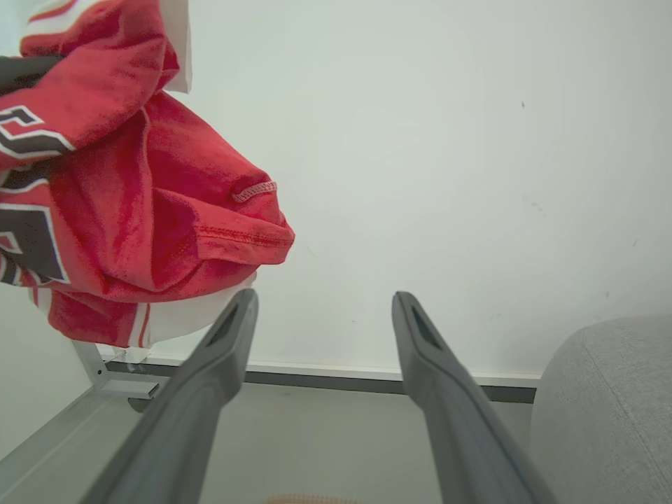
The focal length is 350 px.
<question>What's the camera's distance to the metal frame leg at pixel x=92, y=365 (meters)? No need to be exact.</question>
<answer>0.85 m.</answer>
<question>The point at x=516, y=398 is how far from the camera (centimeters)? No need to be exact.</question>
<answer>73 cm.</answer>
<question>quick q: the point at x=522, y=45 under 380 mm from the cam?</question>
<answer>No.</answer>
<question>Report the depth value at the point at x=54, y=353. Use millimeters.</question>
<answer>785 mm.</answer>
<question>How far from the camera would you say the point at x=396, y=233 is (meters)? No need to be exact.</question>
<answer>0.68 m.</answer>
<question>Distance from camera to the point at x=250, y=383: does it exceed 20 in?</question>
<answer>Yes.</answer>
